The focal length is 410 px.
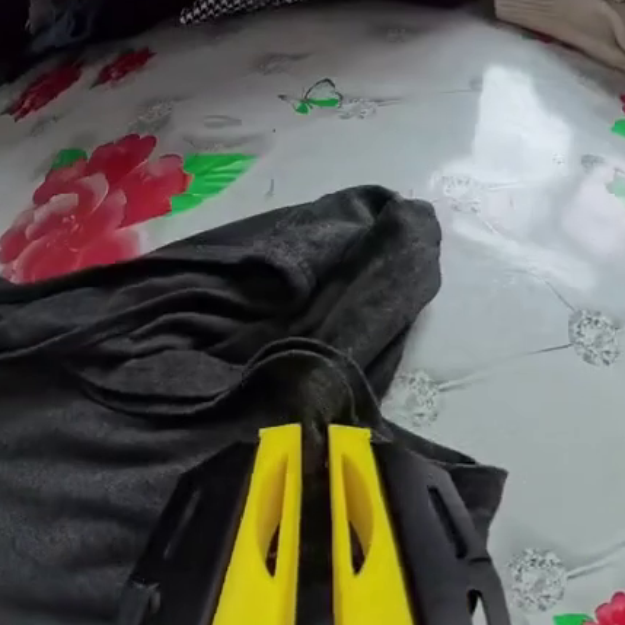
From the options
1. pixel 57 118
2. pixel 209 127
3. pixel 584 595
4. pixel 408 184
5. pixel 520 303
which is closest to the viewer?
pixel 584 595

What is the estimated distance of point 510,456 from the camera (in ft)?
0.659

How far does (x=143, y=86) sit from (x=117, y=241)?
25.1cm

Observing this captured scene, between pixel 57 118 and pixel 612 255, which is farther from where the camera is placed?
pixel 57 118

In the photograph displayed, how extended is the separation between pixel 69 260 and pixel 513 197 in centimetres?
35.5

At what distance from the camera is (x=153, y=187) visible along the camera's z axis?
0.346 metres

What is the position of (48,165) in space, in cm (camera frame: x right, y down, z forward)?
(-29.5, -19.1, 42.0)

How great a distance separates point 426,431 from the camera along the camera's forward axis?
0.698 feet

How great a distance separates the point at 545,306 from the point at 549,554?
14.7 cm

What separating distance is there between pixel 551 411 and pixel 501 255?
105 millimetres

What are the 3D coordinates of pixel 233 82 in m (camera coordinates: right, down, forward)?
(-0.076, -0.244, 0.405)

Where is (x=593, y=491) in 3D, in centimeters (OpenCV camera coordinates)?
(16.1, 8.8, 18.4)

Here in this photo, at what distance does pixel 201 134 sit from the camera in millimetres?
368

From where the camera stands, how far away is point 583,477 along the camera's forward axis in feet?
0.620

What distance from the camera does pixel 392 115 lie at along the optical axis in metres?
0.337

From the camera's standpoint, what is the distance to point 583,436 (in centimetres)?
19.9

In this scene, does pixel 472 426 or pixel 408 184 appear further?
pixel 408 184

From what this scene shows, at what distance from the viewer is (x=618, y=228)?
0.260 metres

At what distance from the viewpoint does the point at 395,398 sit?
224 millimetres

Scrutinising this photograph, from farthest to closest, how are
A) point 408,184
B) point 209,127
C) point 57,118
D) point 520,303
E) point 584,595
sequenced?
point 57,118
point 209,127
point 408,184
point 520,303
point 584,595

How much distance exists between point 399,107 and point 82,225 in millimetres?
293

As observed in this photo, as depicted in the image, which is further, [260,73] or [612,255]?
[260,73]

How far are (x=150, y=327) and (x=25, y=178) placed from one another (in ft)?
1.151
